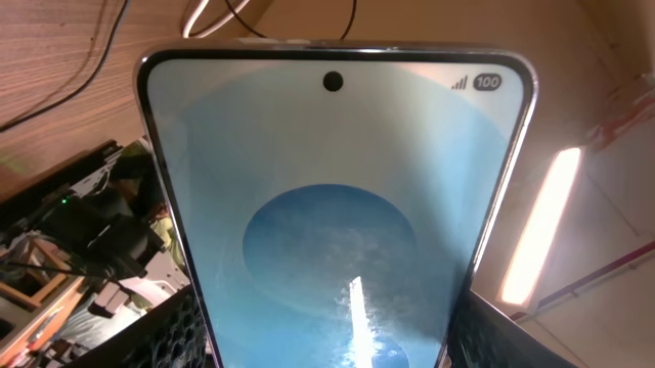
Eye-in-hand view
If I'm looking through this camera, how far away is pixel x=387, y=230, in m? 0.072 meters.
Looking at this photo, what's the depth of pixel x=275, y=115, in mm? Somewhere near 61 millimeters.
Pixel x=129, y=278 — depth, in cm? It's about 45.5 centimeters away.
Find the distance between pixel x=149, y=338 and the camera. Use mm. Pixel x=149, y=338 sits about 64 millimeters away.
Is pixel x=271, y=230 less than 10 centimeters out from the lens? Yes
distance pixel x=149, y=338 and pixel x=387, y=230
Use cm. Straight line: 5.2 centimeters.
